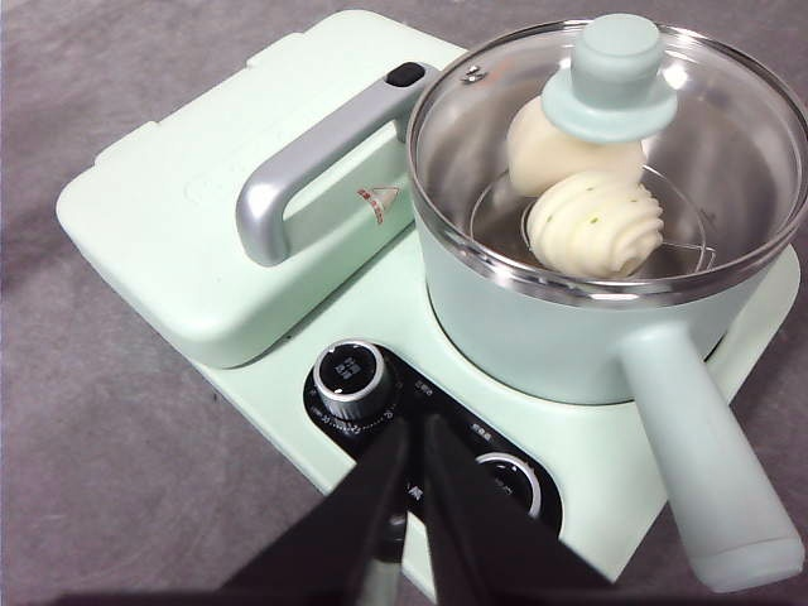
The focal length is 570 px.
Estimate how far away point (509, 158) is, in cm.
28.8
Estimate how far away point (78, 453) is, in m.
0.329
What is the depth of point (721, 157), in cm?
25.6
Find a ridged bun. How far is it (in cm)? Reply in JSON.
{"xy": [594, 226], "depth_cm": 23.9}
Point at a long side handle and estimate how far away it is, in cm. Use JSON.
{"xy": [701, 456], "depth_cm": 17.8}
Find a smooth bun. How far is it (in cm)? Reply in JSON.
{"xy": [546, 150], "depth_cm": 26.8}
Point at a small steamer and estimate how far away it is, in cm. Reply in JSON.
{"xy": [594, 291], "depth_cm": 19.3}
